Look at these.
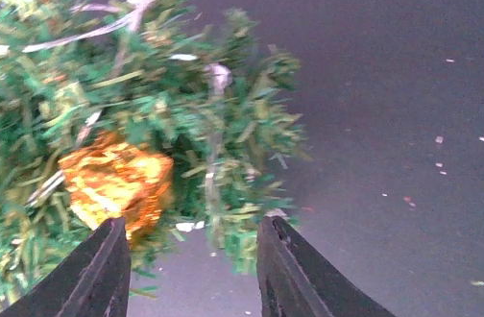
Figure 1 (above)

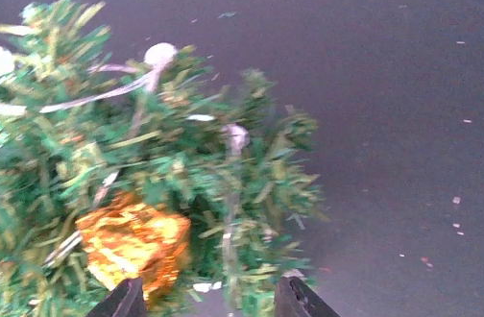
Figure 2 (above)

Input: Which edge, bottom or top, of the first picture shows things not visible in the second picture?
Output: bottom
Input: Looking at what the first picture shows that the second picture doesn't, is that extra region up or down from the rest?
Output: down
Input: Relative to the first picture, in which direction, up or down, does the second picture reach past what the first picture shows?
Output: up
